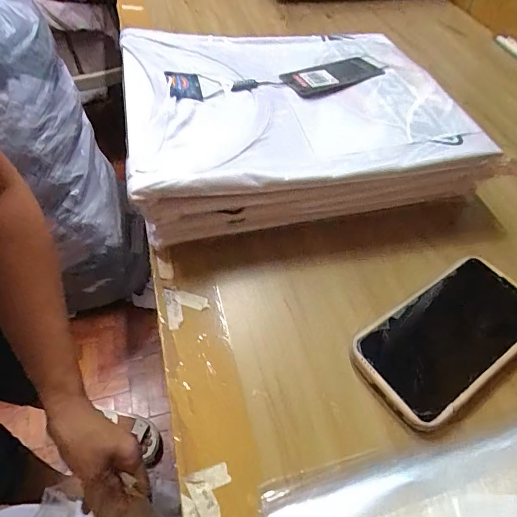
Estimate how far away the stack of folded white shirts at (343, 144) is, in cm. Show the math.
Opposite edges: (127, 170), (501, 151)
Real size ~ 40.1 cm
Size in pixels = sqrt((501 - 127)**2 + (170 - 151)**2) = 374 px
Focal length ~ 400 px
Depth = focal length * real size / size in pixels = 400 * 40.1 / 374 = 42.9 cm
